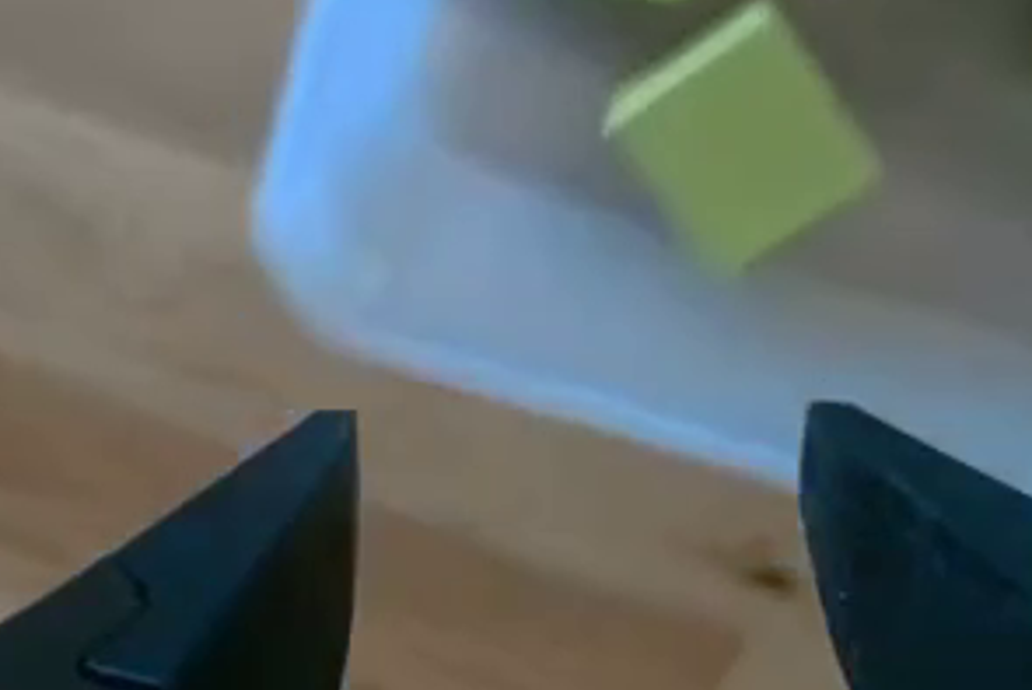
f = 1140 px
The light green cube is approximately 3.1 cm in width.
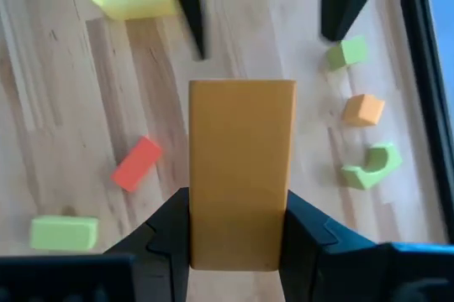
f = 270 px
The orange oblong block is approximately 2.9 cm in width.
